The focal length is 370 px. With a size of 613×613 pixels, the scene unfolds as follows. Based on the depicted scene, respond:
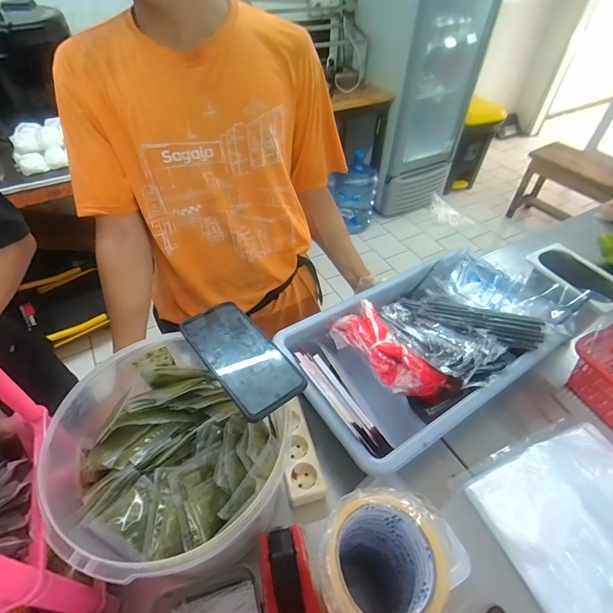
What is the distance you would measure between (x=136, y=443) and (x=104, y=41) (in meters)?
0.587

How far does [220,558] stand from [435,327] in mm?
476

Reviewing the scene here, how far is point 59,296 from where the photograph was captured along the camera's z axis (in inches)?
68.73

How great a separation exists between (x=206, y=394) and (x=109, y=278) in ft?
1.016

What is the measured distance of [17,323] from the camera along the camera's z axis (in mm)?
1644

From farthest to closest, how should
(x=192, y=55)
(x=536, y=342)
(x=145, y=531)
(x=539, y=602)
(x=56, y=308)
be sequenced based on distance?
(x=56, y=308), (x=536, y=342), (x=192, y=55), (x=539, y=602), (x=145, y=531)

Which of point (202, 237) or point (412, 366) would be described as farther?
point (202, 237)

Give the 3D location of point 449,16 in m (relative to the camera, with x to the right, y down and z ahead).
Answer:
(0.823, -1.672, 2.152)

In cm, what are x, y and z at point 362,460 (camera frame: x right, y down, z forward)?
(7.7, 20.9, 50.8)

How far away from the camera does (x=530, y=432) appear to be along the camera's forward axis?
63.0 cm

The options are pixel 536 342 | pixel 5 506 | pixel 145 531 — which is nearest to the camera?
pixel 5 506

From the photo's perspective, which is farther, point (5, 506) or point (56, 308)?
point (56, 308)

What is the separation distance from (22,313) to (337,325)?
168.3cm

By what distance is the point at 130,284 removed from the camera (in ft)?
2.122

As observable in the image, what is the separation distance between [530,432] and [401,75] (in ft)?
7.398

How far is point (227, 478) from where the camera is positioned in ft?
1.366

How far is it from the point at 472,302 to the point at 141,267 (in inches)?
24.44

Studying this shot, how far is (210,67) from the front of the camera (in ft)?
1.903

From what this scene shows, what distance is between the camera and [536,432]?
0.629 m

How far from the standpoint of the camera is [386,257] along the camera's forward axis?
2317 millimetres

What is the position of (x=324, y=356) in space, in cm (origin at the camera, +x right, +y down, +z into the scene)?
(3.0, 8.1, 60.8)

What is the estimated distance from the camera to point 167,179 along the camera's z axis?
0.625 meters

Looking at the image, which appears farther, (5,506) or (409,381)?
(409,381)
